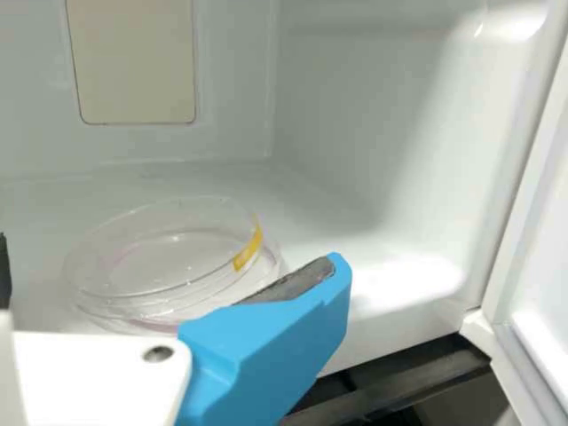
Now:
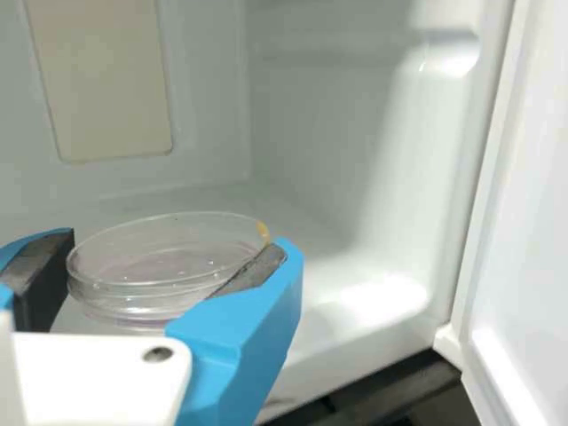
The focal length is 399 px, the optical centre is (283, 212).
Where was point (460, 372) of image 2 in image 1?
[489, 359]
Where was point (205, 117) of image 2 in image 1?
[230, 90]
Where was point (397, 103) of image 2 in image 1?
[445, 72]
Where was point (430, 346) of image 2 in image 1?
[457, 331]
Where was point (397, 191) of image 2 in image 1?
[436, 166]
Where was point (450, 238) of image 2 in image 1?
[492, 216]
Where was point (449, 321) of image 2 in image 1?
[480, 307]
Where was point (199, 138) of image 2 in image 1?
[222, 112]
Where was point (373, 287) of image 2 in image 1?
[402, 265]
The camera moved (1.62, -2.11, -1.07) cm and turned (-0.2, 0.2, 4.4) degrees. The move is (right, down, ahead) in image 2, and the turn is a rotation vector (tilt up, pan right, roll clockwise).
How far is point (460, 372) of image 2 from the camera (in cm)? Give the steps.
In image 1: (489, 359)
Lens distortion: small
Without the rotation = (489, 359) rotated by (0.2, -0.2, -4.4) degrees = (498, 341)
Disparity in x = 498 - 460 = 38 px
Pixels from centre = 498 - 283 = 215 px
Depth = (focal length * move right - pixels from centre * move ahead) / disparity = (399 * 1.62 - 215 * (-1.07)) / 38 = (646.38 - (-230.05)) / 38 = 876.43 / 38 = 23.1 cm
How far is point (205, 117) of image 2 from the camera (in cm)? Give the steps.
In image 1: (230, 90)
Lens distortion: small
Without the rotation = (230, 90) rotated by (0.2, -0.2, -4.4) degrees = (219, 93)
Disparity in y = 93 - 117 = -24 px
Pixels from centre = 93 - 212 = -119 px
Depth = (focal length * move down - pixels from centre * move ahead) / disparity = (399 * (-2.11) - (-119) * (-1.07)) / (-24) = (-841.89 - 127.33) / (-24) = -969.22 / (-24) = 40.4 cm
